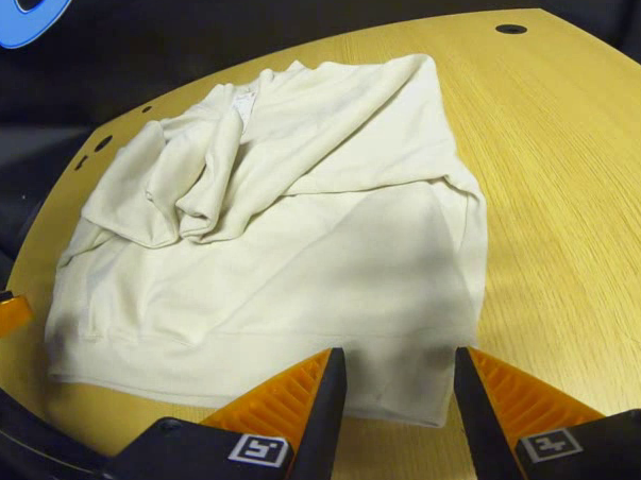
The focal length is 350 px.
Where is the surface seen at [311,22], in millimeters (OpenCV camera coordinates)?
(-38, -455, 518)

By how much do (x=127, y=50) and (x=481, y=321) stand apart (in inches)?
29.81

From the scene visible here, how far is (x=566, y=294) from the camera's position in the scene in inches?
6.61

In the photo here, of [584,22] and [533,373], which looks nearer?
[533,373]

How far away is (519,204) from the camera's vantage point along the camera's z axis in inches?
8.60

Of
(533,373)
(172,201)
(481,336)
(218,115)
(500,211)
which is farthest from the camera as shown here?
(218,115)

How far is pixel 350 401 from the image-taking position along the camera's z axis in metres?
0.181

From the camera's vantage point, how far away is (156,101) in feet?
2.103

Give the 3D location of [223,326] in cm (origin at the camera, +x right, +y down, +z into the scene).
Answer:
(-7.4, 7.3, 24.0)

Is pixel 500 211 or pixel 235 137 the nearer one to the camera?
pixel 500 211

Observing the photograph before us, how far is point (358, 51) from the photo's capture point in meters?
0.480

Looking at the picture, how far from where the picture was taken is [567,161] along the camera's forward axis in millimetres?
221

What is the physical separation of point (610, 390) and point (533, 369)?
0.178ft

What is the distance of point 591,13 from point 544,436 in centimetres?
81.1

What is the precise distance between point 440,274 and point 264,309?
0.410ft

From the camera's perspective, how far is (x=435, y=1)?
46.7 cm

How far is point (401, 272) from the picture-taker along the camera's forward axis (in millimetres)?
217

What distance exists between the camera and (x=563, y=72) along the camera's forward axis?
0.291 m

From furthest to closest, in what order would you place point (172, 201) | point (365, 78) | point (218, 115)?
point (218, 115)
point (365, 78)
point (172, 201)

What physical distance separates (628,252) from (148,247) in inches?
16.53

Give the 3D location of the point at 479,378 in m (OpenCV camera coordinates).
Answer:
(0.058, 0.064, 0.112)

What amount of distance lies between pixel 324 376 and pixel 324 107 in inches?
13.75

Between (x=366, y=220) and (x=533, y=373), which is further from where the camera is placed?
(x=366, y=220)
